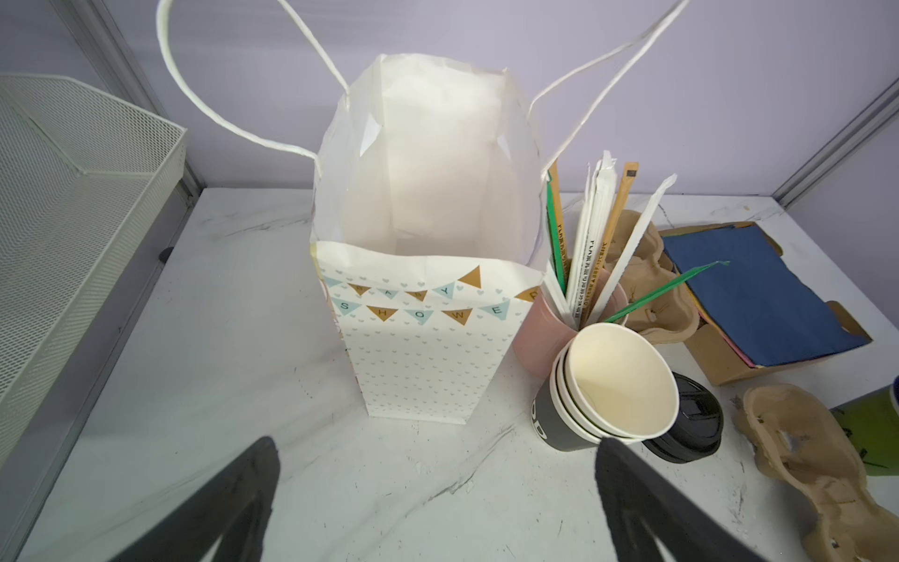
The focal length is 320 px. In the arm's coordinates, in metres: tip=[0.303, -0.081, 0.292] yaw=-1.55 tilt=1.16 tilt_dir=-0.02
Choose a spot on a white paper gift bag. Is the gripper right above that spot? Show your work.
White paper gift bag: pixel (410, 321)
Going straight down, the gripper lands at: (416, 524)
Offset right in the picture ≈ -0.014 m
Offset up in the picture ≈ 0.080 m
Picture right, in the arm's axes = (cos(yaw), sin(yaw)) = (cos(-1.55), sin(-1.55)) = (0.021, -1.000)
Picture up, in the arm's axes = (-sin(yaw), cos(yaw)) = (1.000, 0.021)
Move = offset right × picture right + offset up × picture up = -0.014 × (0.021, -1.000) + 0.080 × (1.000, 0.021) = (0.080, 0.016) m
Target = tip + move = (0.303, -0.081) + (0.080, 0.016) = (0.383, -0.065) m
Distance to move = √(0.080² + 0.016²) = 0.082 m
Lined up (within 0.02 m)? 0.082 ≥ 0.02, so no
